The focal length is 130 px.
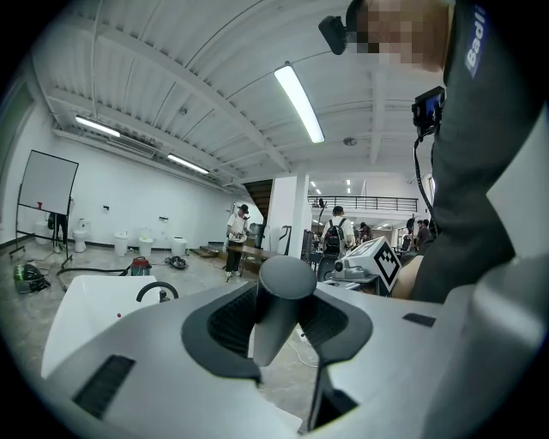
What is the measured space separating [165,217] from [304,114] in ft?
15.513

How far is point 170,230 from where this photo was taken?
12.129 ft

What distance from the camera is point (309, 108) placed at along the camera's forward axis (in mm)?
1229

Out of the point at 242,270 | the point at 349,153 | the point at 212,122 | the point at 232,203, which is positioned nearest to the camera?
the point at 212,122

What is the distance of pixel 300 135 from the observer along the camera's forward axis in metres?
2.156

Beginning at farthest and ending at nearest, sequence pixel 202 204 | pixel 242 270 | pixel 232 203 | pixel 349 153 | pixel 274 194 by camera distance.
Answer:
pixel 232 203 → pixel 202 204 → pixel 274 194 → pixel 242 270 → pixel 349 153

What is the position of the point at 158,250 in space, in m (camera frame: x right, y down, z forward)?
(-3.807, 1.047, 3.335)

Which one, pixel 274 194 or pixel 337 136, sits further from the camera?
pixel 274 194

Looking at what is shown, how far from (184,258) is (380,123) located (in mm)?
5341

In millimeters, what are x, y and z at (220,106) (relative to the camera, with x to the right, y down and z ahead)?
(-779, -1594, 1420)

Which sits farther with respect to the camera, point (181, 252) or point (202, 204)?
point (202, 204)

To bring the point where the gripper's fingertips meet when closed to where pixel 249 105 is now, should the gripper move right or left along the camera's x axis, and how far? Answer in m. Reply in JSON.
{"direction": "left", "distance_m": 0.398}

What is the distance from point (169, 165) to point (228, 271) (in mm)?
3947

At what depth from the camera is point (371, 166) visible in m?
2.215

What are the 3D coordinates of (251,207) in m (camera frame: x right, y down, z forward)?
(-1.077, -0.506, 5.940)

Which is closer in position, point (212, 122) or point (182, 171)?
point (212, 122)

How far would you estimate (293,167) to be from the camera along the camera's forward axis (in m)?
3.174

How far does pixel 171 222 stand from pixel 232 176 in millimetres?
2659

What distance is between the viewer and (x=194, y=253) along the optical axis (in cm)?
417.7

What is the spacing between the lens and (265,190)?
4.464 m

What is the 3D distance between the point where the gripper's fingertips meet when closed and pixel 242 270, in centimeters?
340.2

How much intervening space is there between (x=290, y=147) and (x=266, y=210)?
10.060 ft

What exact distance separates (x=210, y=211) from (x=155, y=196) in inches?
85.21

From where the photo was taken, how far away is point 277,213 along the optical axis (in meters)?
3.761

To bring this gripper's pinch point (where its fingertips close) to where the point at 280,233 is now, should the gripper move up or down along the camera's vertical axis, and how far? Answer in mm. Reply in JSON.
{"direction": "down", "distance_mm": 382}

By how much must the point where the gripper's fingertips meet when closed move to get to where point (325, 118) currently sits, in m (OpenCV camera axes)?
(0.772, -1.604, 1.531)

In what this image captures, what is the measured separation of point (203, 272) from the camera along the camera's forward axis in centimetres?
274.5
